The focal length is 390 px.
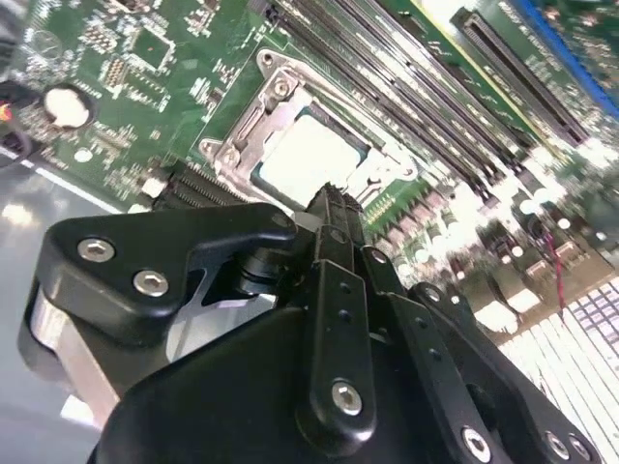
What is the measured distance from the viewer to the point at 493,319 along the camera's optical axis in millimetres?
237

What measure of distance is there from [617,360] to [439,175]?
126 mm

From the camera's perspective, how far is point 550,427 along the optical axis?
7.9cm

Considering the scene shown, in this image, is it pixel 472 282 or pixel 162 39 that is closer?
pixel 162 39

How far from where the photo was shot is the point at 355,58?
0.18 metres

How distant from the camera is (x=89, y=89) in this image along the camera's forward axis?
18.8 cm

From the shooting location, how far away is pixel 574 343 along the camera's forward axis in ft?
0.68

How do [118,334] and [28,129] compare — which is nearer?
[118,334]

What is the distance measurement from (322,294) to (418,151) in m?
0.14

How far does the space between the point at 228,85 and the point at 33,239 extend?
11.8 cm

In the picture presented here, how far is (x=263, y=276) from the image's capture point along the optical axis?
4.22 inches

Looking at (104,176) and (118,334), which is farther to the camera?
(104,176)

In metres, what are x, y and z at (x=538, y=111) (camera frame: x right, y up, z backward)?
(0.112, 0.058, -0.184)

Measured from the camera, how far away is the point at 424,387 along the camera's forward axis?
7.2 centimetres

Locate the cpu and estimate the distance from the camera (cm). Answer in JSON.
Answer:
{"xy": [308, 156], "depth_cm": 19.9}

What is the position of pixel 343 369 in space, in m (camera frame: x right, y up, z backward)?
(0.006, -0.025, -0.068)

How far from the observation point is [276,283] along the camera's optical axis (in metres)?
0.11

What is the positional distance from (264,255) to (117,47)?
0.14 metres
